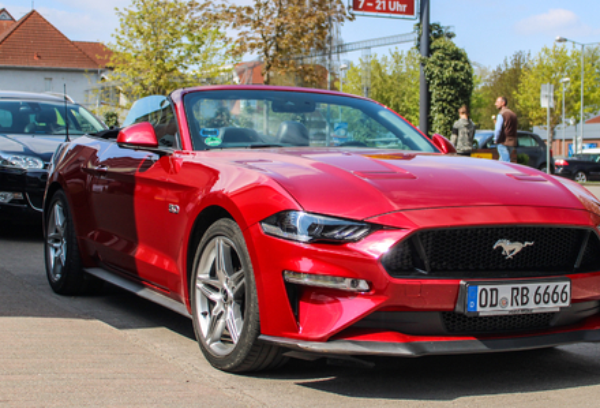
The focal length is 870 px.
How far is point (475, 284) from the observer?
3713mm

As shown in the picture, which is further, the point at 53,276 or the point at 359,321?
the point at 53,276

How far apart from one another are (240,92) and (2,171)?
5321 mm

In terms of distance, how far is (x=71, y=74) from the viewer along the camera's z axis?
77.1 m

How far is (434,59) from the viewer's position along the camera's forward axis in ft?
75.6

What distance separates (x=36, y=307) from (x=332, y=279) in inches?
116

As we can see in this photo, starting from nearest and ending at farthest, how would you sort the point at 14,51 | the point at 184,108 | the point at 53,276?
1. the point at 184,108
2. the point at 53,276
3. the point at 14,51

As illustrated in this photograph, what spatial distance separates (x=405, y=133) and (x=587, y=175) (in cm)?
3356

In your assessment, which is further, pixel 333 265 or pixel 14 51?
pixel 14 51

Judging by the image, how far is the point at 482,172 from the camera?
4333mm

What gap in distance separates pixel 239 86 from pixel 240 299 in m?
1.73

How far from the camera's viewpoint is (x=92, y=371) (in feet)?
13.9

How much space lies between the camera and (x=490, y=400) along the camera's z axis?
3.85 meters

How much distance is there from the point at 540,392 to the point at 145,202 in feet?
8.11

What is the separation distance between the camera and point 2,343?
4.78 metres

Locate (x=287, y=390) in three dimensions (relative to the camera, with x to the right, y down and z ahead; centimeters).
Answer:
(-6, 85, 400)

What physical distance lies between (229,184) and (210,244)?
0.33 m

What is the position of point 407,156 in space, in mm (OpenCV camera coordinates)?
(592, -264, 4800)

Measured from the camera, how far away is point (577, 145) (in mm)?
62405

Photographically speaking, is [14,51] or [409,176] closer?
[409,176]

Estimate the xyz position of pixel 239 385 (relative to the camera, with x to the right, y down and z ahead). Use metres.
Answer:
(-0.28, 0.83, 4.06)

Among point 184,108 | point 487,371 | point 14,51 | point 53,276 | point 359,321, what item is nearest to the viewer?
point 359,321

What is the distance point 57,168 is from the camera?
6.77 meters
